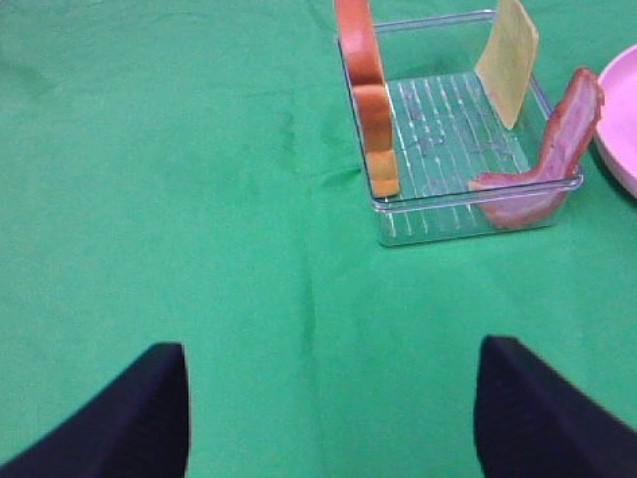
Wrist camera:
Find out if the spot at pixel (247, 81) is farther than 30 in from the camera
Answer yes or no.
No
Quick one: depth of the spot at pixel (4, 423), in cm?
Approximately 38.7 cm
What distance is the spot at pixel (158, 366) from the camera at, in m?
Approximately 0.105 m
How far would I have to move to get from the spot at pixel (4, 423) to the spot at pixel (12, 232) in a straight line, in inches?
Approximately 5.8 in
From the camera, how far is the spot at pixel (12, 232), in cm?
Approximately 47.8 cm
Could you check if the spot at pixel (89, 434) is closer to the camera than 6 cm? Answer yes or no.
No
